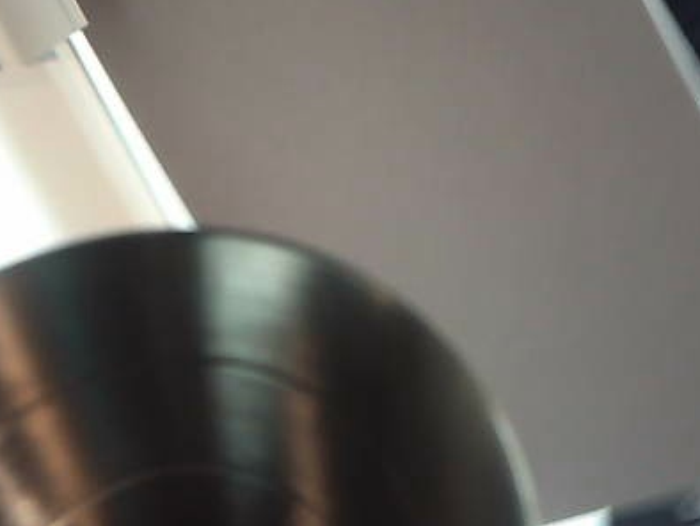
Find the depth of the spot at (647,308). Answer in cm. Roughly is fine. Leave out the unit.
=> 45
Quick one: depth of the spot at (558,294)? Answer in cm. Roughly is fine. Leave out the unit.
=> 47
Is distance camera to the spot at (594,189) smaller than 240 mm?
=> no
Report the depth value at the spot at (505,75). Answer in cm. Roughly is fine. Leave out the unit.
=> 44
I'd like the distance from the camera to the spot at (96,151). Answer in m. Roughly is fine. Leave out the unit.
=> 0.54
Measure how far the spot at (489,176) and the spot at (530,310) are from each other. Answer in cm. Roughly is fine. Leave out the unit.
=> 8
